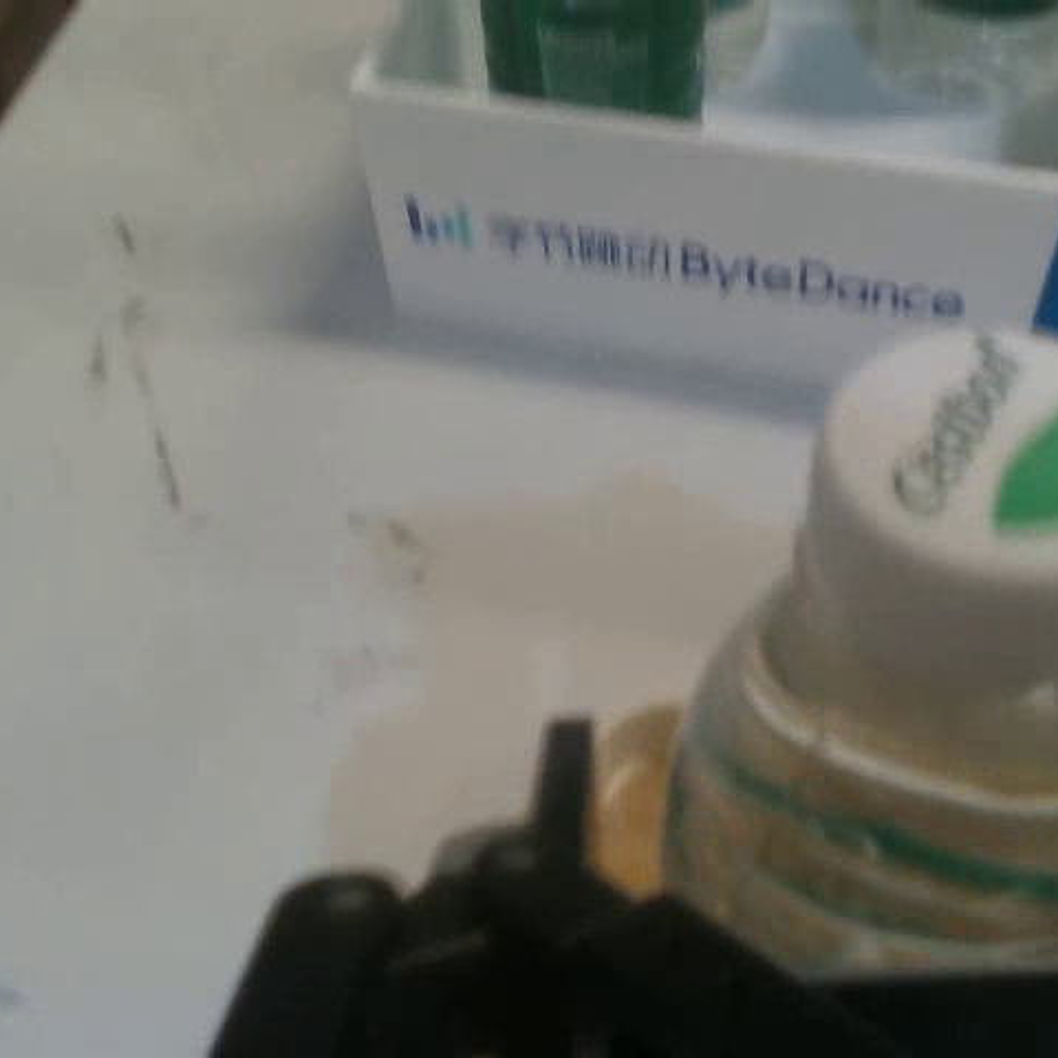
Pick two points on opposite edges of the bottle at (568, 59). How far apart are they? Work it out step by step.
Physical size ≈ 5.6 cm
Endpoints: (488, 59), (702, 59)
Apparent size = 702 − 488 = 214 px
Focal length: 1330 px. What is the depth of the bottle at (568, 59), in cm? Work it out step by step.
Depth = focal length × physical size ÷ apparent size = 1330 × 5.6 ÷ 214 = 34.8 cm
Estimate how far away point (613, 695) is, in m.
0.321
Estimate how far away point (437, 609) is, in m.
0.337
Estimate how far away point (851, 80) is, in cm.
46.6
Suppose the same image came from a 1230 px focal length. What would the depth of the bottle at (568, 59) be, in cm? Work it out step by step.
Depth = focal length × physical size ÷ apparent size = 1230 × 5.6 ÷ 214 = 32.2 cm
